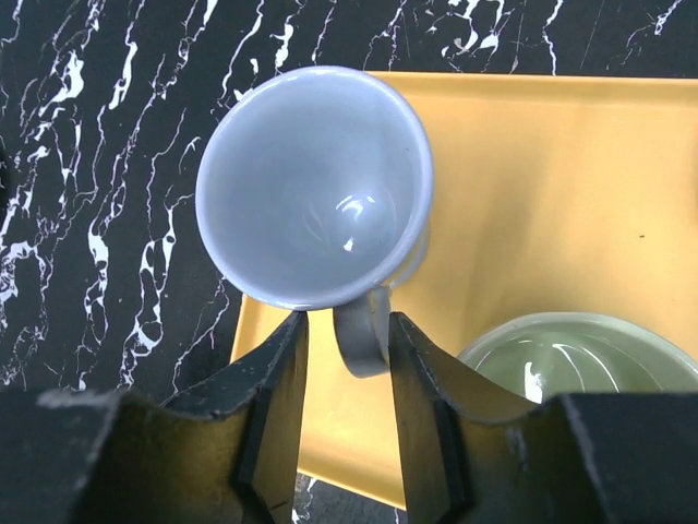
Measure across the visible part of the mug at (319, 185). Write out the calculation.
True span ~ 8.5 cm
Edge pixels: (281, 307), (356, 71)
Span in the image = sqrt((356 - 281)**2 + (307 - 71)**2) = 248 px
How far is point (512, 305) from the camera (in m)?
0.212
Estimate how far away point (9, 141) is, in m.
0.345
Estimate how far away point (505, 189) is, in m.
0.219
